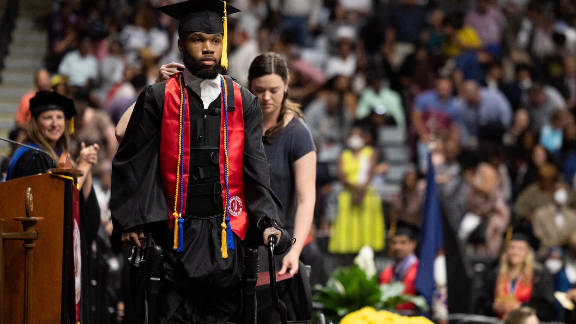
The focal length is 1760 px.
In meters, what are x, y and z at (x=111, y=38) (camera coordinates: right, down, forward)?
(-2.90, -2.03, 29.08)

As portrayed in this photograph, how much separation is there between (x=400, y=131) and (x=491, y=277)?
32.3ft

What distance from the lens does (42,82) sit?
20.7 m

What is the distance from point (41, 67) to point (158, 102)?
20.7m

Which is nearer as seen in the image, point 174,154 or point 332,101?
point 174,154

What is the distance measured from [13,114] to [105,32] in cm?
333

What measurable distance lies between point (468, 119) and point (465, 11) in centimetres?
649

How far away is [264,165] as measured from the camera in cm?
872

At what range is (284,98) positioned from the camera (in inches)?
436

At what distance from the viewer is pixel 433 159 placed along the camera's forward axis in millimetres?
24672

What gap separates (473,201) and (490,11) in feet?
28.7

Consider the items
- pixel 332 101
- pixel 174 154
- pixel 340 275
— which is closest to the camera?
pixel 174 154

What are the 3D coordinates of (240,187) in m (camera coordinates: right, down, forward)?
(-0.23, 0.12, 8.68)

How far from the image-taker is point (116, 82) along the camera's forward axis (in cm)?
2737

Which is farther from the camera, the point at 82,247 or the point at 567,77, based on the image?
the point at 567,77

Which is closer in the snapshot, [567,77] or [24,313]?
[24,313]

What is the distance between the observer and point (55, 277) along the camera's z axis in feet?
31.8

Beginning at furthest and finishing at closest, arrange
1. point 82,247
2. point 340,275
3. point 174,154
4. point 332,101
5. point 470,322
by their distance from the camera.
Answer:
point 332,101 → point 470,322 → point 340,275 → point 82,247 → point 174,154

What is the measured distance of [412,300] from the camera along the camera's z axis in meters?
16.0

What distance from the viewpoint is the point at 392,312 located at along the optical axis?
1478 centimetres

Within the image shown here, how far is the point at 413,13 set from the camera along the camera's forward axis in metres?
31.4

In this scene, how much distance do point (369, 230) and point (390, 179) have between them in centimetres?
355

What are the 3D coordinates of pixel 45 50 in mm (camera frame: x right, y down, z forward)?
(-4077, -1873, 29656)
